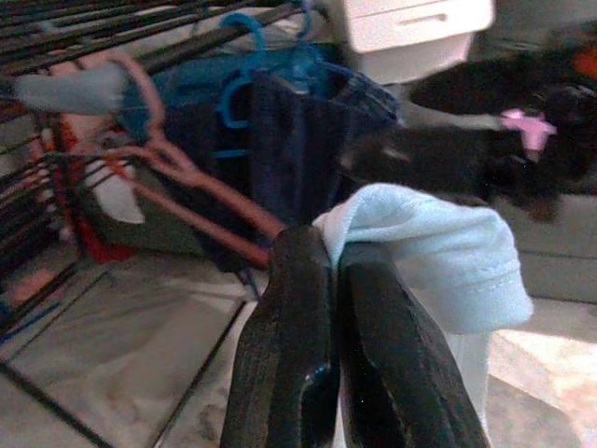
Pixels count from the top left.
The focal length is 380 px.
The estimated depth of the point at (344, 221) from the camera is 81 millimeters.
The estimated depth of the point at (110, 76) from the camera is 269 millimeters.
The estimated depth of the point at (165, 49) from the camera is 326 millimeters.
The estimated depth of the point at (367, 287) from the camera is 67 millimeters.
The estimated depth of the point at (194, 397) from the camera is 884 millimeters.
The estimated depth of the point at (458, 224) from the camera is 83 millimeters.
